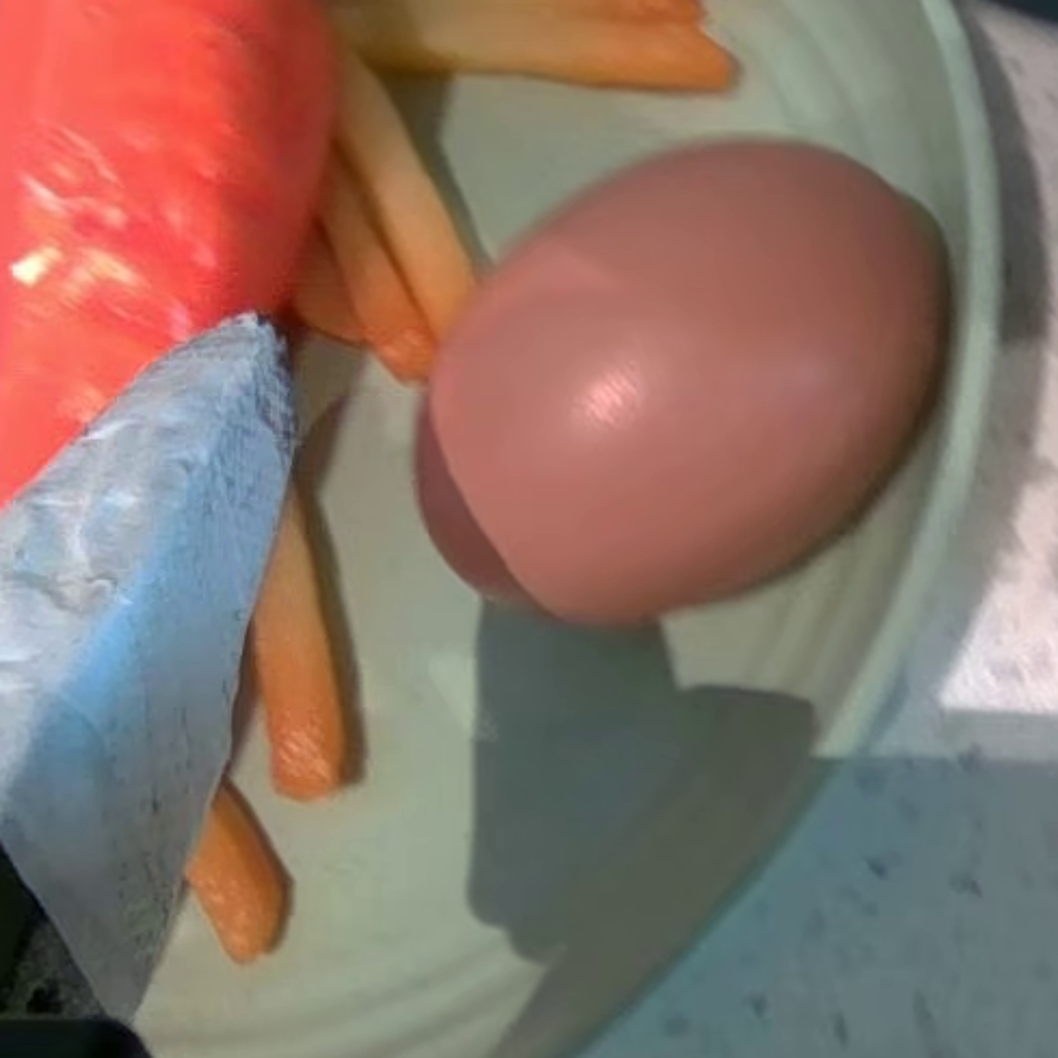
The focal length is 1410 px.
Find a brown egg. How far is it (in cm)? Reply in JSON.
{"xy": [680, 384], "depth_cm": 13.9}
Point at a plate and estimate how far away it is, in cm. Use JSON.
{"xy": [593, 762], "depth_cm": 16.2}
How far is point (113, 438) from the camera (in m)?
0.106
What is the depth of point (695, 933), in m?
0.136
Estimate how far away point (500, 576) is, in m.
0.146
